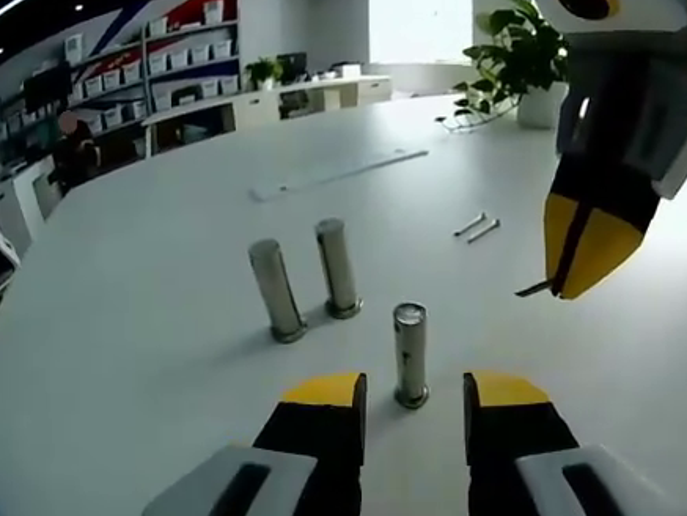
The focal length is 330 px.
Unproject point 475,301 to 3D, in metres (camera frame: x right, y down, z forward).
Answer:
(0.091, 0.032, 0.220)

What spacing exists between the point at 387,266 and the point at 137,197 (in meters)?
0.487

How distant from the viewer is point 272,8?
4.129 m

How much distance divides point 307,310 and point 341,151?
40.6 centimetres

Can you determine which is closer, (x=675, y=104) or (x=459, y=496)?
(x=675, y=104)

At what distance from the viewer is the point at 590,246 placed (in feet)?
0.373

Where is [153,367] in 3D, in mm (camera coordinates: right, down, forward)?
(-136, 77, 197)

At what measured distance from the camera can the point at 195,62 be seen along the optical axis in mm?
3899

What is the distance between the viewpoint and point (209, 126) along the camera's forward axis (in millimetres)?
4130

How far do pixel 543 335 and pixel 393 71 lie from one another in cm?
412.8

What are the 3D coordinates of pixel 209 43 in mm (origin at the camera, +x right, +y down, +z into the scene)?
(-2157, -3045, 3928)

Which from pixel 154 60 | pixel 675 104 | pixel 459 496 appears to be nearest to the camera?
pixel 675 104

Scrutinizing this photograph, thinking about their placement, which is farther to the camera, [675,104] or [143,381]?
[143,381]

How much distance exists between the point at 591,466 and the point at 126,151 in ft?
16.892

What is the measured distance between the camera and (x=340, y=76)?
349.5 centimetres

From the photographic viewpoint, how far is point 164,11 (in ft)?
11.208

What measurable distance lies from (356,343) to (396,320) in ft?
0.259

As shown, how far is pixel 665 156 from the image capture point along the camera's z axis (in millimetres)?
80

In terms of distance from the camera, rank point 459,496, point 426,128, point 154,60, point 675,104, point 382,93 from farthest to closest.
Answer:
1. point 154,60
2. point 382,93
3. point 426,128
4. point 459,496
5. point 675,104

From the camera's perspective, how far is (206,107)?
2.583 m

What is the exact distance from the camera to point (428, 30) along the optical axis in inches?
114.51

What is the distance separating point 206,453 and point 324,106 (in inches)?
146.23

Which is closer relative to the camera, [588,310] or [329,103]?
[588,310]
